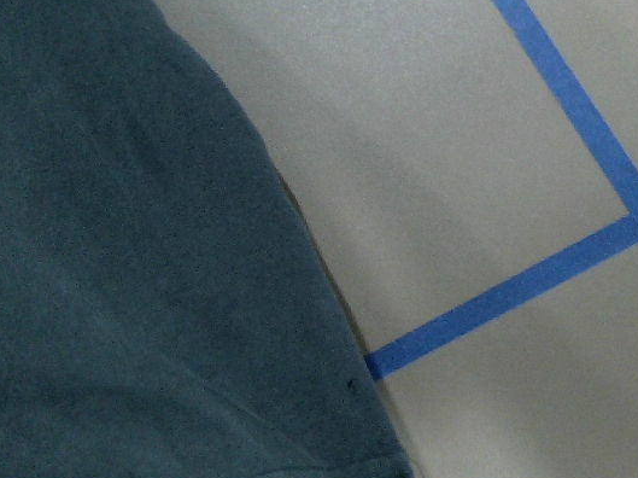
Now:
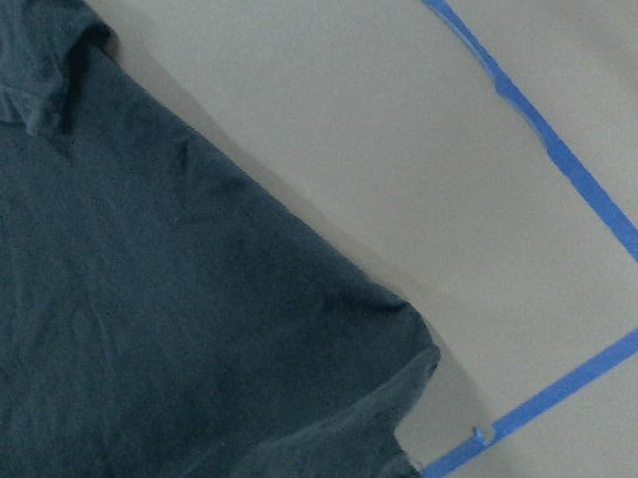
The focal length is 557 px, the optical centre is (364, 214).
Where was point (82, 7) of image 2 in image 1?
out of view
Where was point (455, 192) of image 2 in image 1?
[369, 36]
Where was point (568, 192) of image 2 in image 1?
[511, 49]
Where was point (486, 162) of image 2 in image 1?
[414, 2]
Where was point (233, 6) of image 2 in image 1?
out of view
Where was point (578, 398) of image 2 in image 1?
[482, 337]
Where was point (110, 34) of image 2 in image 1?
out of view
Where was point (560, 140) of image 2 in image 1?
out of view
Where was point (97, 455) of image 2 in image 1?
out of view
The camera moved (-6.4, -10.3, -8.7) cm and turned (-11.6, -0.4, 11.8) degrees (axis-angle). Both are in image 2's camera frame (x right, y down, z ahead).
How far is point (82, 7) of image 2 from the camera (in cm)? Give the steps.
Match in image 1: out of view, so can't triangulate
Estimated depth: about 32.4 cm
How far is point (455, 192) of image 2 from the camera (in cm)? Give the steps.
Match in image 1: (369, 36)
Lens distortion: small
Without the rotation = (369, 36) rotated by (11.6, 0.4, -11.8) degrees = (321, -95)
Parallax in y = -95 - 192 = -287 px
Pixels from centre = -95 - 214 = -309 px
Depth = (focal length * move down - pixels from centre * move ahead) / parallax = (557 * (-10.3) - (-309) * (-8.7)) / (-287) = (-5737.1 - 2688.3) / (-287) = -8425.4 / (-287) = 29.4 cm
